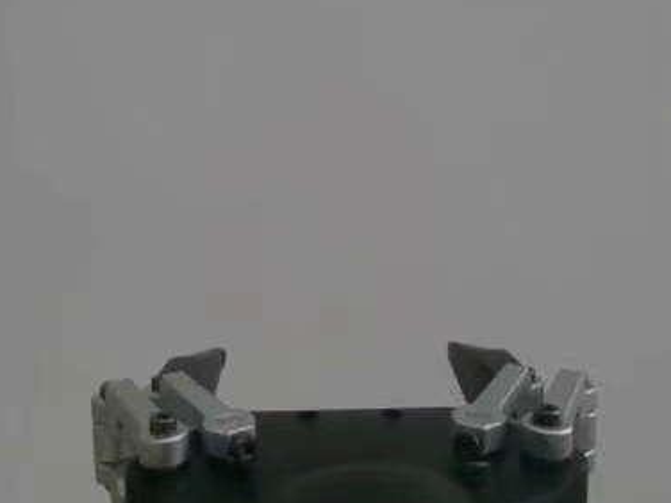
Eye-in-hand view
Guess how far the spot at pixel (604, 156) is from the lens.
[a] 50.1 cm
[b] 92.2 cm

[a] 50.1 cm

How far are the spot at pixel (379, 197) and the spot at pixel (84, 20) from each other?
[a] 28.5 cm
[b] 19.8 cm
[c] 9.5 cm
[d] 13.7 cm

[a] 28.5 cm

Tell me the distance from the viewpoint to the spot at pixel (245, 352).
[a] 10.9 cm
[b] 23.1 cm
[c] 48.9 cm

[c] 48.9 cm

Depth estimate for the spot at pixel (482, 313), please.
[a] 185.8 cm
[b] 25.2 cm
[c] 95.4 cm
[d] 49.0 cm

[d] 49.0 cm

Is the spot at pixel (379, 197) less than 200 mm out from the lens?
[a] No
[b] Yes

[a] No

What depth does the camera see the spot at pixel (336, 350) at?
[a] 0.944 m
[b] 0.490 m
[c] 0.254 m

[b] 0.490 m

